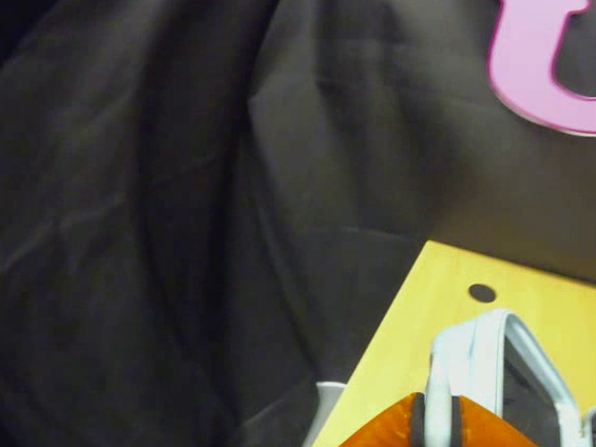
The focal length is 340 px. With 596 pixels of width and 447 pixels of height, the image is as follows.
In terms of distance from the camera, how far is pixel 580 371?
1.001ft

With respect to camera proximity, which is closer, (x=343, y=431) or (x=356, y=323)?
(x=343, y=431)

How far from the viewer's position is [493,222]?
543 millimetres

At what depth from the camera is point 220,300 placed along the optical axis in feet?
2.17

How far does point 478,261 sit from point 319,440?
1.560 feet

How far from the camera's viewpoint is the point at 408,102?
0.53 meters

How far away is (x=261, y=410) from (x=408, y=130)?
2.688ft

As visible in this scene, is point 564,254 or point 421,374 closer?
point 421,374

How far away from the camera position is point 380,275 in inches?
28.68

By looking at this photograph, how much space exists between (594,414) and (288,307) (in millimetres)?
696

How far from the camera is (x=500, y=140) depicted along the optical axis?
1.525 ft

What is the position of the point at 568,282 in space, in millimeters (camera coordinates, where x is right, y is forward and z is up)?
(508, 485, -124)

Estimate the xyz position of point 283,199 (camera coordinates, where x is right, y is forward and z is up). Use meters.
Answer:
(-0.033, 0.707, 0.055)

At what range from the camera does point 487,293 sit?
1.608ft

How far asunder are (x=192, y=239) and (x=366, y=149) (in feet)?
1.20

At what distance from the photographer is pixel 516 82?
1.326 feet

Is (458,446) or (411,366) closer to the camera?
(458,446)

